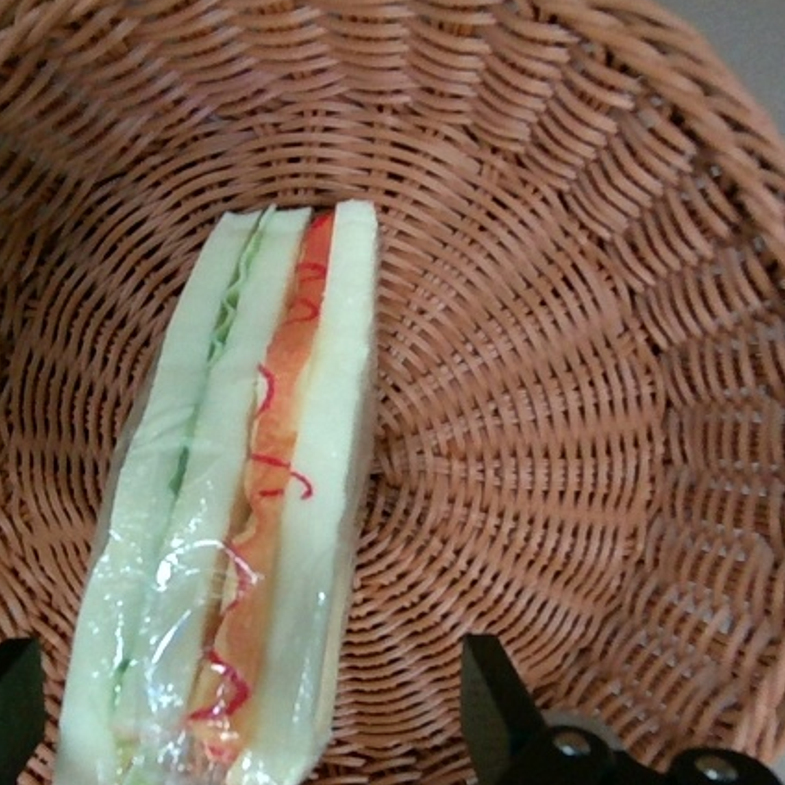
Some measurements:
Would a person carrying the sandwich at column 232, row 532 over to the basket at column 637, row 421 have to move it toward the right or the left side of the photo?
right
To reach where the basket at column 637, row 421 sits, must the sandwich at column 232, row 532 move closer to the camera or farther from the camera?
farther
